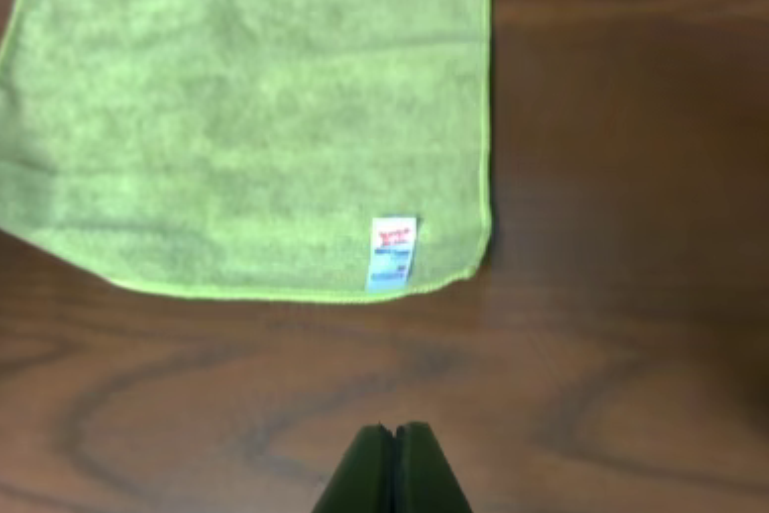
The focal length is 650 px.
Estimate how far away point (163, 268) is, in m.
0.324
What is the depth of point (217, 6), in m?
0.382
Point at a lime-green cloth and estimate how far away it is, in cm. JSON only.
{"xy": [230, 105], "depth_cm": 35.5}
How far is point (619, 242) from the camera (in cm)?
30.0
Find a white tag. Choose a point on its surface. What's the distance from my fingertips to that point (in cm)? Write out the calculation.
Where the fingertips would meet: pixel (389, 475), depth ≈ 9.5 cm
White tag: pixel (393, 230), depth ≈ 31.3 cm
Forward = object depth − fingertip depth = 31.3 − 9.5 = 21.8 cm
Right of the fingertips ≈ 0.2 cm
Down from the fingertips ≈ -3.9 cm
Straight-line distance = √(forward² + right² + down²) = √(21.8² + 0.2² + (-3.9)²) = 22.1 cm
